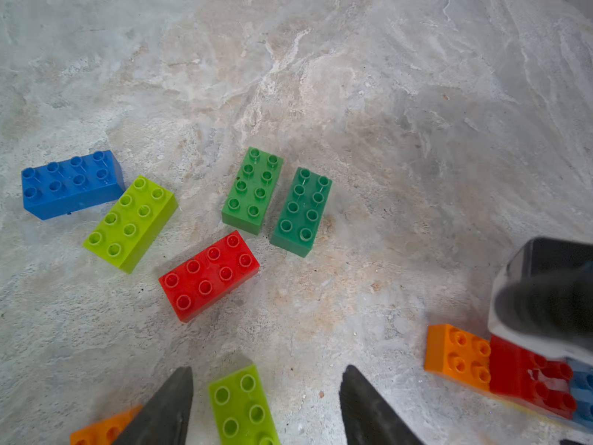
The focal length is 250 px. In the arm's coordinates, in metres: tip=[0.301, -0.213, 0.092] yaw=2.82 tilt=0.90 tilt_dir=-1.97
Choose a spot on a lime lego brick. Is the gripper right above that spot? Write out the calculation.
Lime lego brick: pixel (243, 408)
Going straight down, the gripper lands at: (257, 366)
Offset right in the picture ≈ -0.008 m
Offset up in the picture ≈ -0.021 m
Picture right, in the arm's axes = (cos(yaw), sin(yaw)) = (cos(2.82), sin(2.82)) = (-0.949, 0.316)
Picture up, in the arm's axes = (-sin(yaw), cos(yaw)) = (-0.316, -0.949)
Move = offset right × picture right + offset up × picture up = -0.008 × (-0.949, 0.316) + (-0.021) × (-0.316, -0.949) = (0.014, 0.017) m
Target = tip + move = (0.301, -0.213) + (0.014, 0.017) = (0.315, -0.196) m
Length of the move = √(0.014² + 0.017²) = 0.022 m
Lined up (within 0.02 m)? 0.022 ≥ 0.02, so no
